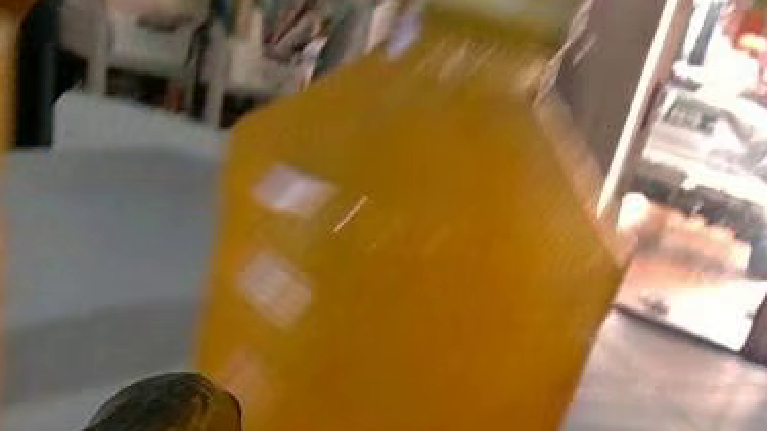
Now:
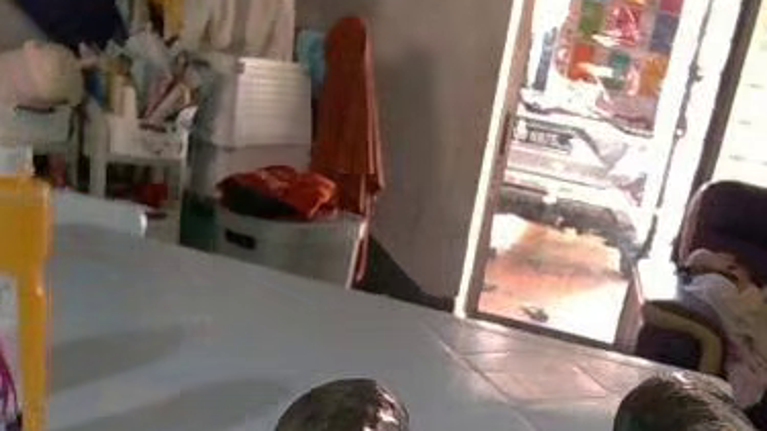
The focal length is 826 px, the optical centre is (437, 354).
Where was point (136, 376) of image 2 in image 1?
hidden
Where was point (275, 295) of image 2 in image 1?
hidden
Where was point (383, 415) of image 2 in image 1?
on the gripper
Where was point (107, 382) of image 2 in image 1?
hidden
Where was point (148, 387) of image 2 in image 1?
hidden
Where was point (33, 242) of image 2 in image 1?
out of view
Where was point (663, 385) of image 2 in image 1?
on the gripper
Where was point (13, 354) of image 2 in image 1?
out of view
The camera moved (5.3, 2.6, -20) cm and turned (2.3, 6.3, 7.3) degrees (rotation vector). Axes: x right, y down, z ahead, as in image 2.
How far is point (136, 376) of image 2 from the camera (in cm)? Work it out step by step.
In image 1: hidden, so can't triangulate
Estimated depth ≈ 56.2 cm
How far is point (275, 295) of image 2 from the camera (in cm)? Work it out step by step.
In image 1: hidden, so can't triangulate
Estimated depth ≈ 84.6 cm
